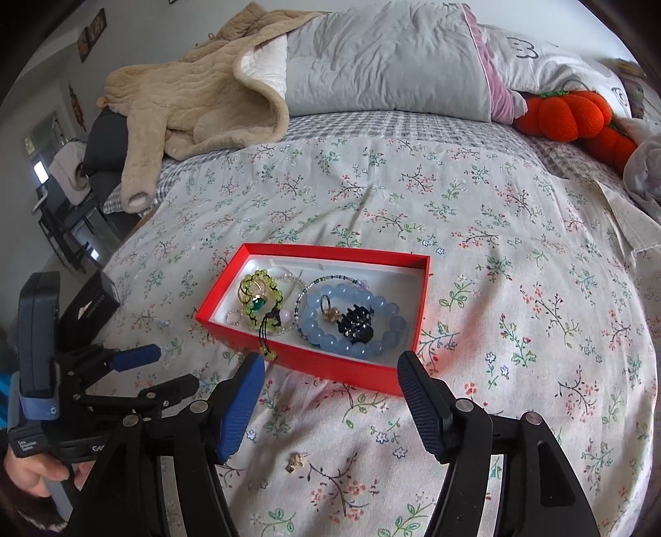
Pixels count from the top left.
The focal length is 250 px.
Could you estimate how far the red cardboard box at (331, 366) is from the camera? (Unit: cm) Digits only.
16.0

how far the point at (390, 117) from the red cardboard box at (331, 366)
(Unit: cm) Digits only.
61.1

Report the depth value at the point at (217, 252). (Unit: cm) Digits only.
32.5

